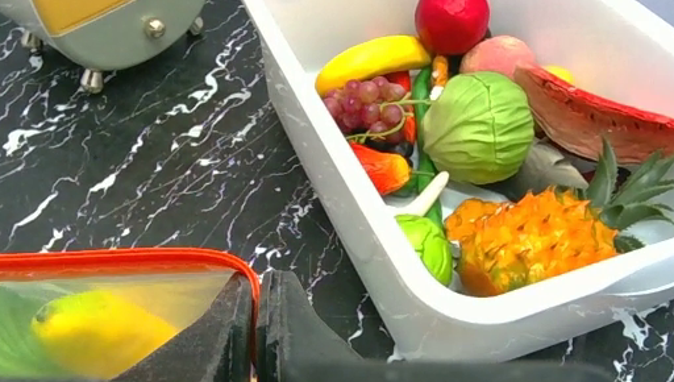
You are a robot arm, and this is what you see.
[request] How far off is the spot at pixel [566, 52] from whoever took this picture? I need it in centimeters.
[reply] Around 56.9 cm.
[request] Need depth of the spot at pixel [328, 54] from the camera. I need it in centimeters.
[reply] Roughly 62.3 cm.
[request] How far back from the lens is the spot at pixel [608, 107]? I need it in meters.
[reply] It's roughly 0.475 m from the lens.
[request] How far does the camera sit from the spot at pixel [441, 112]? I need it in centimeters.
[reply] That's 50.6 cm.
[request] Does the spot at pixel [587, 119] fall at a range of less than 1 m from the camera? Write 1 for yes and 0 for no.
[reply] 1
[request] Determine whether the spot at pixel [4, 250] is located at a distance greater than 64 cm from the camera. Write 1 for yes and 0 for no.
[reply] 0
